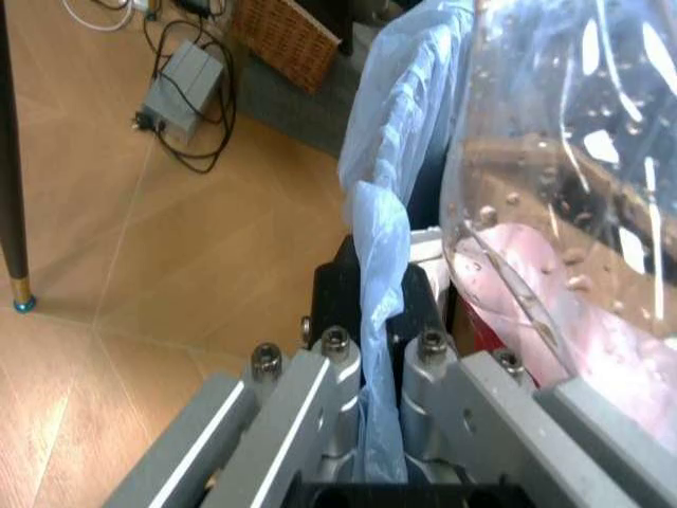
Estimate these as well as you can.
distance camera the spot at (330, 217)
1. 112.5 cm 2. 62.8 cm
1
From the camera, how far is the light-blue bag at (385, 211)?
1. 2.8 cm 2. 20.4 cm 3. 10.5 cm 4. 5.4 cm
3
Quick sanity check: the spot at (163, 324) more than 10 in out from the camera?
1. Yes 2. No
1
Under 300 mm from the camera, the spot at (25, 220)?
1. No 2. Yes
1
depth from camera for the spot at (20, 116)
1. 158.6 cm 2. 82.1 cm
2
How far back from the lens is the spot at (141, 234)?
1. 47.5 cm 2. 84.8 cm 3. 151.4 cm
2
